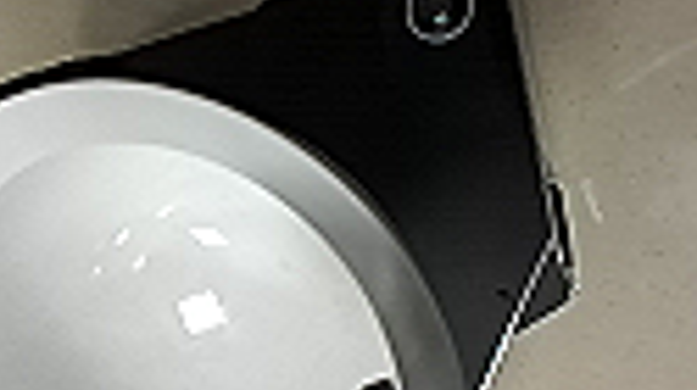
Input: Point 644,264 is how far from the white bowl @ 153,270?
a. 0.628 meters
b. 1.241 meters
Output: a
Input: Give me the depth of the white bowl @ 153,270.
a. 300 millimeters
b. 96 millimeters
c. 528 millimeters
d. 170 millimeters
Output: d
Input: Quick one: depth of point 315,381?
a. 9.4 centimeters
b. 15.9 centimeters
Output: b
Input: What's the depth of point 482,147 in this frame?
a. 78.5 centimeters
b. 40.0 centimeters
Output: b
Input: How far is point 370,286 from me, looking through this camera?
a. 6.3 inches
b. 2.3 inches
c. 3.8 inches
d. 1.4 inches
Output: a
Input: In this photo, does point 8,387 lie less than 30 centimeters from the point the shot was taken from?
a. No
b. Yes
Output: b
